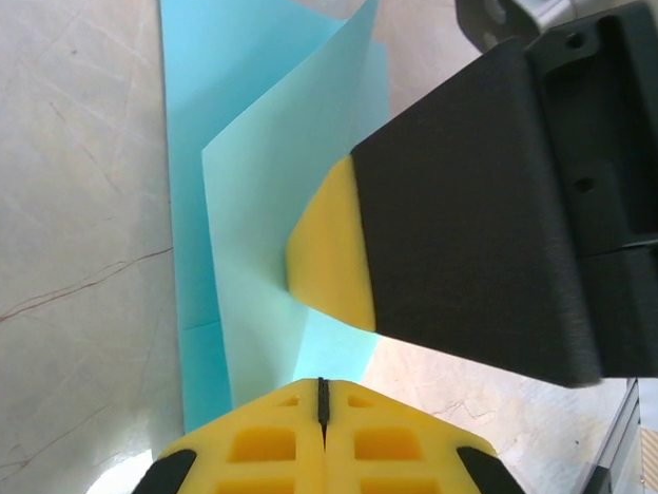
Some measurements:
Operator: What's the z-distance of the spot at x=182, y=17 from the camera? No need to be exact. Use a full sentence.
Robot: Relative to the camera, the spot at x=182, y=17 sits at a depth of 106 mm.
Operator: If I'm looking through this camera, how far away is the spot at x=620, y=278? No need to be exact. Use a full sentence.
Robot: The camera sees the spot at x=620, y=278 at a depth of 64 mm.
Operator: Say the depth of the spot at x=562, y=476. No need to be exact. Use a full sentence.
Robot: From where the picture was taken, the spot at x=562, y=476 is about 329 mm away.
Operator: From this vantage point, how far off is the spot at x=395, y=145? No need to be exact. Use a full sentence.
Robot: Looking through the camera, the spot at x=395, y=145 is about 80 mm away.
Operator: Now find how far the spot at x=444, y=255 is from the spot at x=395, y=145. No need to be exact. Use a full sentence.
Robot: The distance of the spot at x=395, y=145 from the spot at x=444, y=255 is about 23 mm.
Operator: How much distance separates the camera from the spot at x=74, y=414? No need to be exact. Use a full sentence.
Robot: In this image, the depth of the spot at x=74, y=414 is roughly 87 mm.
Operator: What's the spatial distance between the spot at x=182, y=17 and the spot at x=620, y=278? No need to be exact. Use a full sentence.
Robot: From the spot at x=182, y=17 to the spot at x=620, y=278 it is 113 mm.
